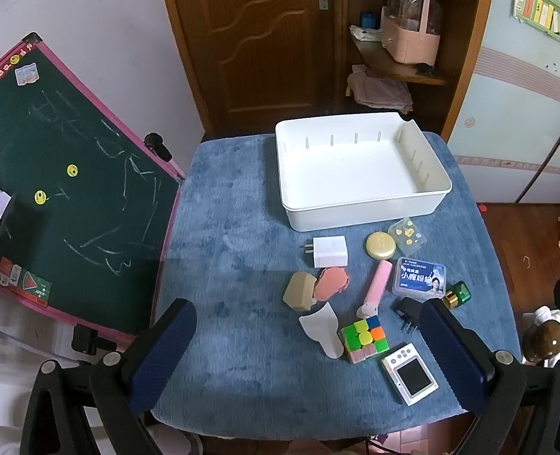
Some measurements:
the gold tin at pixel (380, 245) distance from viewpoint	439 mm
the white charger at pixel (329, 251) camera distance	420 mm
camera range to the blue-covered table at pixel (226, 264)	474 mm
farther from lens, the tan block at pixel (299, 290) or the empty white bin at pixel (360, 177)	the empty white bin
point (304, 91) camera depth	1400 mm
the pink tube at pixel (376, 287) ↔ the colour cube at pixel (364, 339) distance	97 mm
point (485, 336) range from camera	329 mm
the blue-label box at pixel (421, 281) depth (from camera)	375 mm
